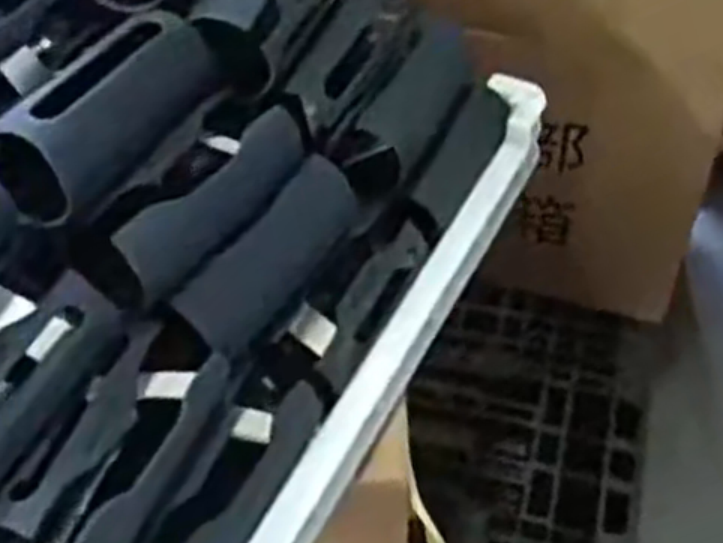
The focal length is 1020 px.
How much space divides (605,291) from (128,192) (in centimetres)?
81.1

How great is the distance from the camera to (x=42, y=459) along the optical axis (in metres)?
0.56

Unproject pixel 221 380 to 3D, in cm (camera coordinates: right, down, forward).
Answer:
(-8.8, 6.8, 64.8)

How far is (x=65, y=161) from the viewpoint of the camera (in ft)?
1.92

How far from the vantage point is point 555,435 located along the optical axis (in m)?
1.20

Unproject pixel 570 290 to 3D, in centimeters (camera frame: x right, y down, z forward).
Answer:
(26.9, 2.4, 130.4)

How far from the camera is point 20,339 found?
22.44 inches

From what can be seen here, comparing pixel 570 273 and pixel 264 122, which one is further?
pixel 570 273

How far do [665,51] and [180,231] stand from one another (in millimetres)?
624

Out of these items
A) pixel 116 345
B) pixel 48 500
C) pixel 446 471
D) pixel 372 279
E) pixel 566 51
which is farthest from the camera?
pixel 446 471

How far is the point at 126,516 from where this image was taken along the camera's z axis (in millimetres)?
582

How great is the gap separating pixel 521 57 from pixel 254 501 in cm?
62.4

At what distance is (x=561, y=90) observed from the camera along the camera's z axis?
3.636 feet

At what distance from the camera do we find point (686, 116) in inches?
42.87

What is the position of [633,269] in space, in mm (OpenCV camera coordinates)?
(338, -3, 1257)

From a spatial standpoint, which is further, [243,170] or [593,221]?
[593,221]

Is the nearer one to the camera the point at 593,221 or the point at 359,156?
the point at 359,156

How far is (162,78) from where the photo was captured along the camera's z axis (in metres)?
0.64

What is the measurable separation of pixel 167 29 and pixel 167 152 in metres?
0.08

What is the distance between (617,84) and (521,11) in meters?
0.13

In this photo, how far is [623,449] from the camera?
1.20 metres

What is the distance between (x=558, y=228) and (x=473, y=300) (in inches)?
9.48

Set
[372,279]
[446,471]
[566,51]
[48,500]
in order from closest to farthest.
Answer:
[48,500] < [372,279] < [566,51] < [446,471]
